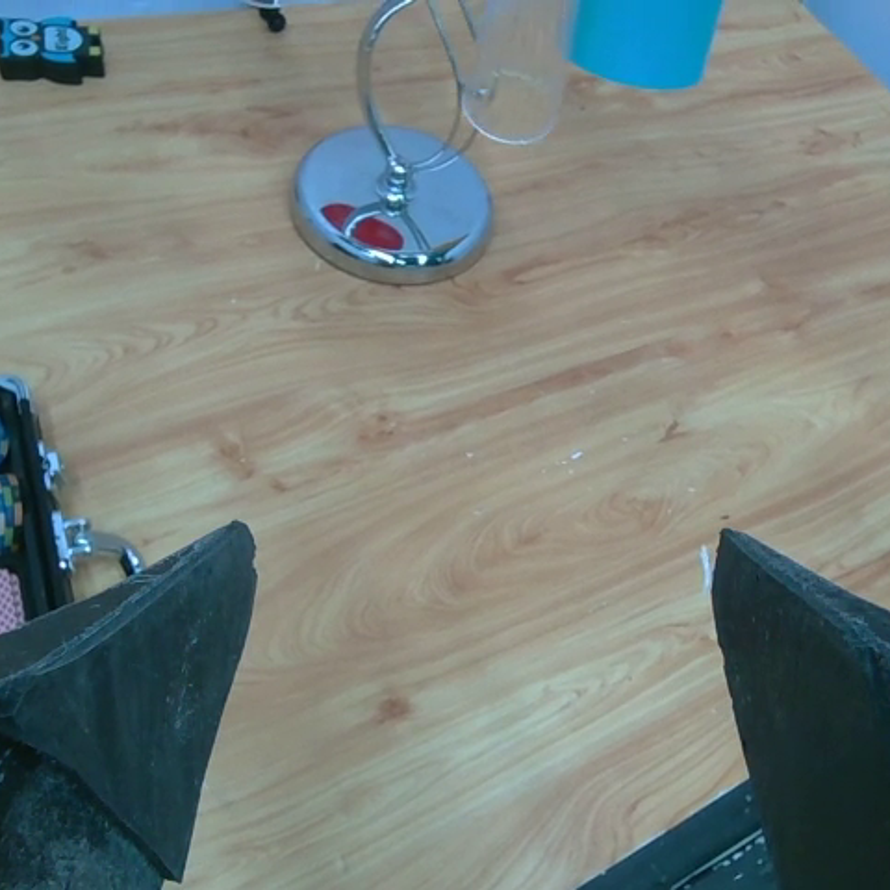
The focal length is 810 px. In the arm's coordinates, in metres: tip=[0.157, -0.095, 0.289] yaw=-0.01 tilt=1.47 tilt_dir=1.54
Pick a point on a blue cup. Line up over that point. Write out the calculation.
Blue cup: pixel (638, 38)
Going straight down, the gripper lands at: (361, 805)
Offset right in the image ≈ 0.094 m
Offset up in the image ≈ 0.332 m
Image right, in the arm's axes = (cos(yaw), sin(yaw)) = (cos(-0.01), sin(-0.01)) = (1.000, -0.010)
Image up, in the arm's axes = (-sin(yaw), cos(yaw)) = (0.010, 1.000)
Move = offset right × image right + offset up × image up = 0.094 × (1.000, -0.010) + 0.332 × (0.010, 1.000) = (0.097, 0.331) m
Goal = tip + move = (0.157, -0.095) + (0.097, 0.331) = (0.254, 0.236) m
Distance to move = √(0.097² + 0.331²) = 0.345 m
Already lined up (within 0.02 m)? 0.345 ≥ 0.02, so no
